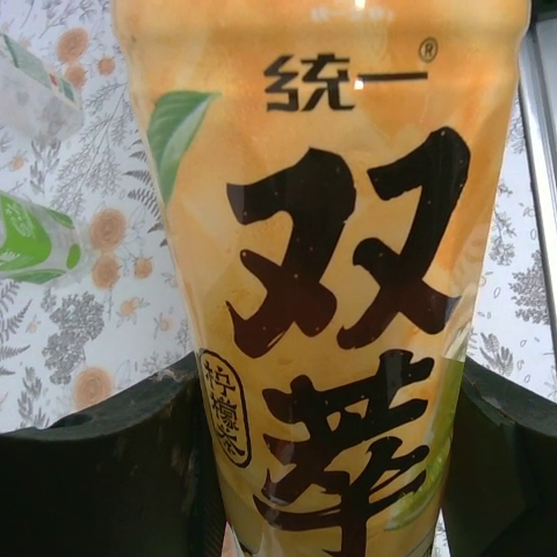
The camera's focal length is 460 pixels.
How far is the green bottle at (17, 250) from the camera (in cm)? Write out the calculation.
Physical span ≈ 6.2 cm
Endpoints: (12, 278), (28, 202)
Span in pixels = √((28 - 12)² + (278 - 202)²) = 78 px
Distance from the camera = focal length · physical span / span in pixels = 460 · 6.2 / 78 = 36.6 cm
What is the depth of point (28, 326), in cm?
42.5
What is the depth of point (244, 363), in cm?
6.8
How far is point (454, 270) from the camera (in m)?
0.063
